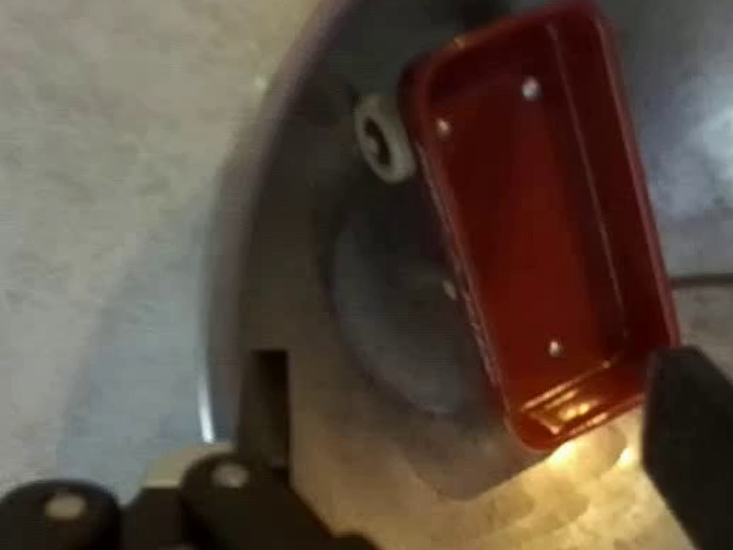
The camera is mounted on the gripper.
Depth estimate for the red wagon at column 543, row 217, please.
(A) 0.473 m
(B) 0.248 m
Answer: B
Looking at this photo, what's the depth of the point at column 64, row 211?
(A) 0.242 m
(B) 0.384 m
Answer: A
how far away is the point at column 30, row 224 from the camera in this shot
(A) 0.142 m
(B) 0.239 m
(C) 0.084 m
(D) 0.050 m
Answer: B
